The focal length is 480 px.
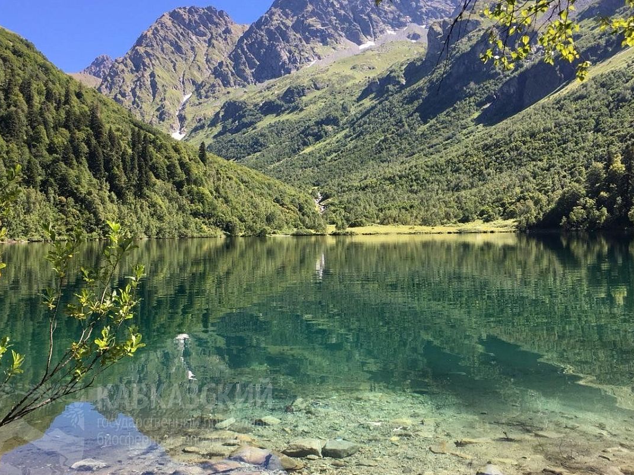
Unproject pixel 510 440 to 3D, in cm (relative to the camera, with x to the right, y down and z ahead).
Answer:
(575, 604, 1429)

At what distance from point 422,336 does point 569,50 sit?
23.8 m

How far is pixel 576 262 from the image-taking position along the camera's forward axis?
216 ft

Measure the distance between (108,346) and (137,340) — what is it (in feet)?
1.39

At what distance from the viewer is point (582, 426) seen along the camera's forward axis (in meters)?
15.2

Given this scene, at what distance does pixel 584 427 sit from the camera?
1509cm

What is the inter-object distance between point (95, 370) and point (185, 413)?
7.84 meters

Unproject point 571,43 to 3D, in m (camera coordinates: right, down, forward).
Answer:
(3.36, -2.56, 6.36)

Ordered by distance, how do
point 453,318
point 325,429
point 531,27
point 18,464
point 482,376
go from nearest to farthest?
point 531,27
point 18,464
point 325,429
point 482,376
point 453,318

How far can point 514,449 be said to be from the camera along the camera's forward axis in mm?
13634

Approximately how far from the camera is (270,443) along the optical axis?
14.6 metres

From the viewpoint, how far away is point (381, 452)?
13.9 m

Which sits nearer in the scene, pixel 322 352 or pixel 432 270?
pixel 322 352

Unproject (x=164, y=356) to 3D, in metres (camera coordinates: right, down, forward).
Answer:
(-8.05, 6.31, 25.05)

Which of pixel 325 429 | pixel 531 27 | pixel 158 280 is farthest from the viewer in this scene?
pixel 158 280

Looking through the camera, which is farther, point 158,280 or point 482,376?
point 158,280

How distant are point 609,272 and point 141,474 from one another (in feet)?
182

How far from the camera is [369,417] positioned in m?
16.7

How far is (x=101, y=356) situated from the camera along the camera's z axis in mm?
7008

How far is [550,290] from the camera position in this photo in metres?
43.7

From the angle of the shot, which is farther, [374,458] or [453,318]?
[453,318]

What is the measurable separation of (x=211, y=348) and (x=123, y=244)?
21074mm

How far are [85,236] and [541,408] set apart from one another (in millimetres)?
16242
